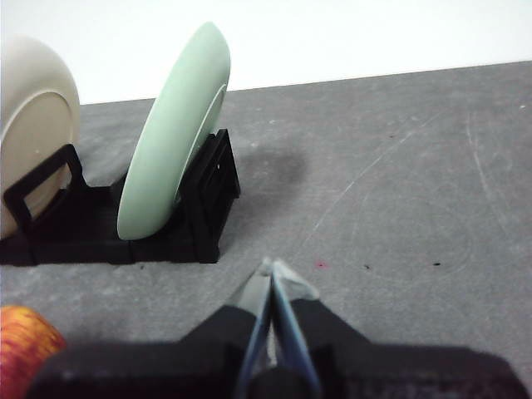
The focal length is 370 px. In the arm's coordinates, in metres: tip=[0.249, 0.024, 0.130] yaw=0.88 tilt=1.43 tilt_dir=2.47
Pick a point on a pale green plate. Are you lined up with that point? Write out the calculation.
Pale green plate: pixel (169, 133)
Spot straight below the gripper: below the picture
Gap right in the picture ~ -0.066 m
Gap up in the picture ~ 0.128 m
Picture right, in the arm's axes = (cos(yaw), sin(yaw)) = (cos(0.88), sin(0.88)) = (0.637, 0.771)
Picture up, in the arm's axes = (-sin(yaw), cos(yaw)) = (-0.771, 0.637)
Move = gap right * picture right + gap up * picture up = -0.066 * (0.637, 0.771) + 0.128 * (-0.771, 0.637) = (-0.141, 0.031) m
New position = tip + move = (0.249, 0.024) + (-0.141, 0.031) = (0.108, 0.055) m
Distance to move = sqrt((-0.141)**2 + 0.031**2) = 0.144 m
Lined up (within 0.02 m)? 0.144 >= 0.02, so no
